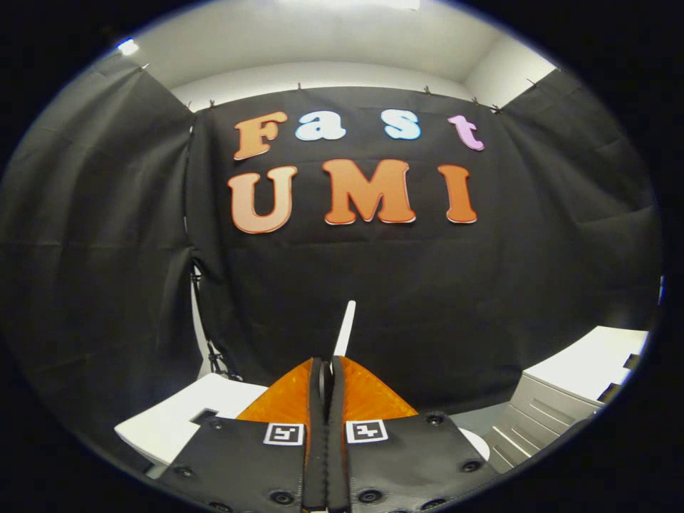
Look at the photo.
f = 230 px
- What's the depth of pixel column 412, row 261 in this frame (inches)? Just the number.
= 38.9
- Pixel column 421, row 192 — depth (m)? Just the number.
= 0.995
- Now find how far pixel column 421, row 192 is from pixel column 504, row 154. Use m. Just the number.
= 0.714
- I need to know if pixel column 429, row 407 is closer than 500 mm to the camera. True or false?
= false
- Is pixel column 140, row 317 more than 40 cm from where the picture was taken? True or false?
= true
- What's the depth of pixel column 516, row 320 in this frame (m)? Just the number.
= 0.956
